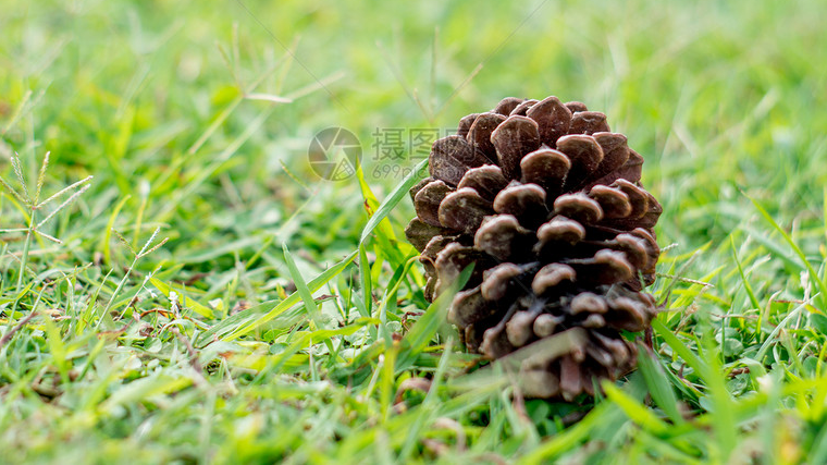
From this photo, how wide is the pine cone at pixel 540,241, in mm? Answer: 57
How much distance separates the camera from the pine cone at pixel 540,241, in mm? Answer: 241
